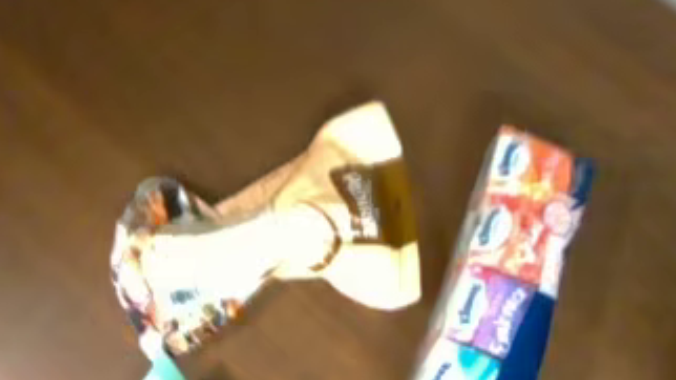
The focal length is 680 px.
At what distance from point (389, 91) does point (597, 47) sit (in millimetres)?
188

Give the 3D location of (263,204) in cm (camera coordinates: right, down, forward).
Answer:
(-5.4, 1.1, 49.6)

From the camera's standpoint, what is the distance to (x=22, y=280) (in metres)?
0.49

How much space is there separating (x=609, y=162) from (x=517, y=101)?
3.51 inches

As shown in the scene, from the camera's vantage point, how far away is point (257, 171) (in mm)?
532

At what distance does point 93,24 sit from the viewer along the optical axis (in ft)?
1.89

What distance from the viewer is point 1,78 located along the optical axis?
0.56 m

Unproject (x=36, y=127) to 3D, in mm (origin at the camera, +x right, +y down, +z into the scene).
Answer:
(-235, -49, 540)

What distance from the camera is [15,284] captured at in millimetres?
494

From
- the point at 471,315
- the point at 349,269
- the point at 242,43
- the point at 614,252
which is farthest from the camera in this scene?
the point at 242,43

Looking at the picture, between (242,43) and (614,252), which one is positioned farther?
(242,43)

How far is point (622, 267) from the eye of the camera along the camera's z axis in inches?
20.16

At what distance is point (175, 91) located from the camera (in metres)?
0.56

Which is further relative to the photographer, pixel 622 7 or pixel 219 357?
pixel 622 7

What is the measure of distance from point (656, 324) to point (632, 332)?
2.0cm

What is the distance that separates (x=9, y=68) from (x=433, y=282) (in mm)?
380

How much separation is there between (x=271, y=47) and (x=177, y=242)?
0.20m

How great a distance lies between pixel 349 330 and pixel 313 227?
80 millimetres

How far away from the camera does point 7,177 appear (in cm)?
52.4

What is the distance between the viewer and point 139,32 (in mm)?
574

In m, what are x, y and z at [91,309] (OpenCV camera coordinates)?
(-0.176, 0.085, 0.489)

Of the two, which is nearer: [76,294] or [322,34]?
[76,294]

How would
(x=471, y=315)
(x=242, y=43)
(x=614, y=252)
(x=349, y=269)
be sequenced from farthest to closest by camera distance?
(x=242, y=43), (x=614, y=252), (x=349, y=269), (x=471, y=315)
